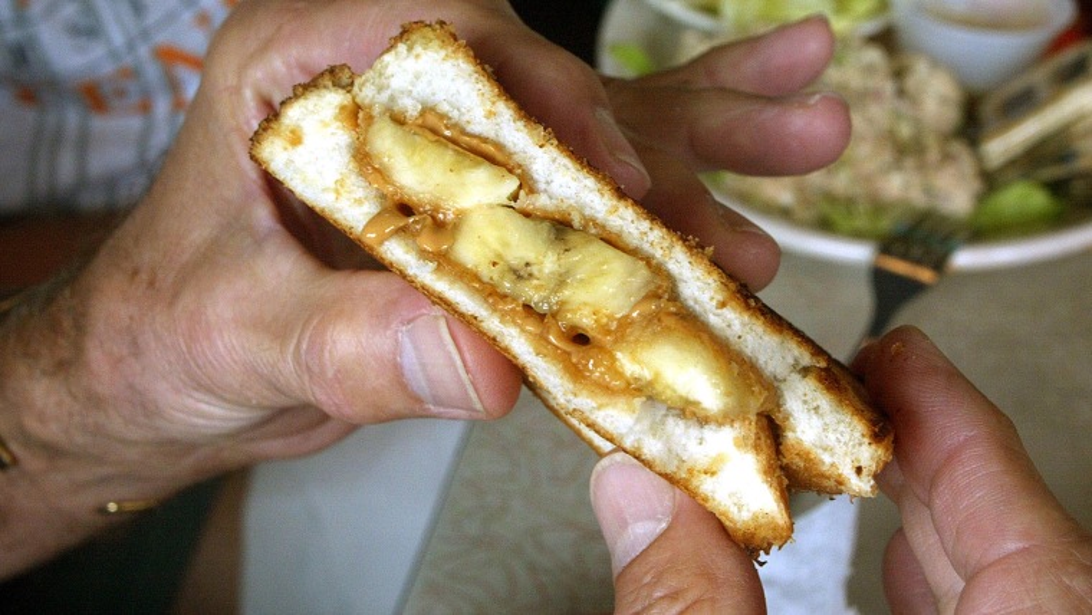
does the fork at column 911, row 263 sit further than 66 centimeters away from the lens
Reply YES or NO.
NO

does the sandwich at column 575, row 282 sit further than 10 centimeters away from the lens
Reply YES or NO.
YES

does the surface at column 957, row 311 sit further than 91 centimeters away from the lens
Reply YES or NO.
NO

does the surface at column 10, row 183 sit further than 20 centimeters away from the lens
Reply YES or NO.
YES

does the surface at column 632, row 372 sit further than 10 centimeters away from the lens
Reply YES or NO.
YES

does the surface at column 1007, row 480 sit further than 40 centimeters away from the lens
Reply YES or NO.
NO

